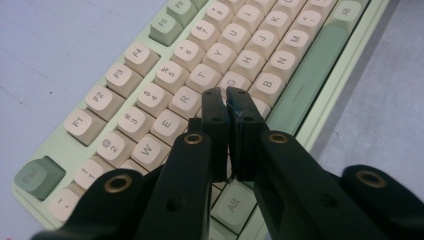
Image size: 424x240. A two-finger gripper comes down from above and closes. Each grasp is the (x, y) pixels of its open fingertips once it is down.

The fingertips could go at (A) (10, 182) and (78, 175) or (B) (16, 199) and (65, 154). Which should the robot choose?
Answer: B

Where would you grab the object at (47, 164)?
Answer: [[21, 197], [60, 156]]

